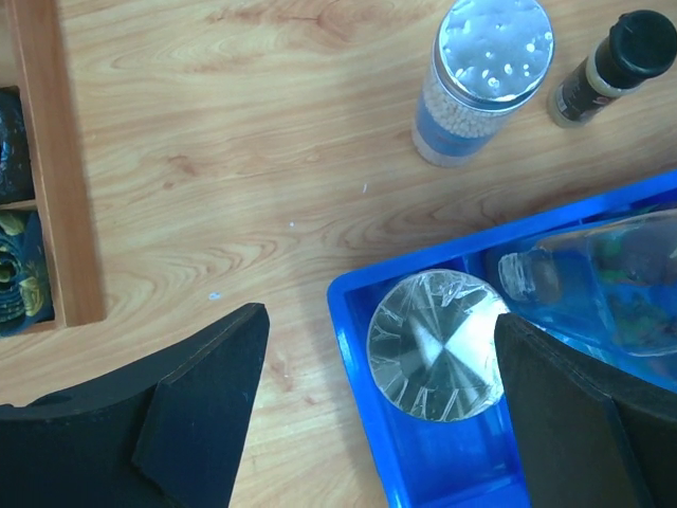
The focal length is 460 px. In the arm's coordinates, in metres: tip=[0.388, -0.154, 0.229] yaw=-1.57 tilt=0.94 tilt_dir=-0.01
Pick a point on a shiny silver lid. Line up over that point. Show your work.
Shiny silver lid: at (431, 333)
Spot straight below the gripper: (379, 309)
Error right in the picture ≈ 0.023 m
Error up in the picture ≈ -0.010 m
Picture right, in the arm's axes = (cos(yaw), sin(yaw)) = (cos(-1.57), sin(-1.57)) = (0.001, -1.000)
Picture up, in the arm's axes = (-sin(yaw), cos(yaw)) = (1.000, 0.001)
Move = error right · picture right + error up · picture up = 0.023 · (0.001, -1.000) + (-0.010) · (1.000, 0.001) = (-0.010, -0.023) m
New position = tip + move = (0.388, -0.154) + (-0.010, -0.023) = (0.378, -0.177) m
Distance to move = √((-0.010)² + (-0.023)²) = 0.025 m
Lined up already (within 0.02 m)? 0.025 ≥ 0.02, so no
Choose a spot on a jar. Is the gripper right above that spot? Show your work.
Jar: at (493, 47)
Spot straight below the gripper: (379, 309)
Error right in the picture ≈ 0.052 m
Error up in the picture ≈ 0.125 m
Picture right, in the arm's axes = (cos(yaw), sin(yaw)) = (cos(-1.57), sin(-1.57)) = (0.001, -1.000)
Picture up, in the arm's axes = (-sin(yaw), cos(yaw)) = (1.000, 0.001)
Move = error right · picture right + error up · picture up = 0.052 · (0.001, -1.000) + 0.125 · (1.000, 0.001) = (0.125, -0.052) m
New position = tip + move = (0.388, -0.154) + (0.125, -0.052) = (0.513, -0.206) m
Distance to move = √(0.125² + (-0.052)²) = 0.135 m
Lined up (within 0.02 m)? 0.135 ≥ 0.02, so no
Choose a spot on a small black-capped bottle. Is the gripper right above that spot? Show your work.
Small black-capped bottle: at (633, 55)
Spot straight below the gripper: (379, 309)
Error right in the picture ≈ 0.146 m
Error up in the picture ≈ 0.148 m
Picture right, in the arm's axes = (cos(yaw), sin(yaw)) = (cos(-1.57), sin(-1.57)) = (0.001, -1.000)
Picture up, in the arm's axes = (-sin(yaw), cos(yaw)) = (1.000, 0.001)
Move = error right · picture right + error up · picture up = 0.146 · (0.001, -1.000) + 0.148 · (1.000, 0.001) = (0.148, -0.146) m
New position = tip + move = (0.388, -0.154) + (0.148, -0.146) = (0.536, -0.300) m
Distance to move = √(0.148² + (-0.146)²) = 0.208 m
Lined up (within 0.02 m)? 0.208 ≥ 0.02, so no
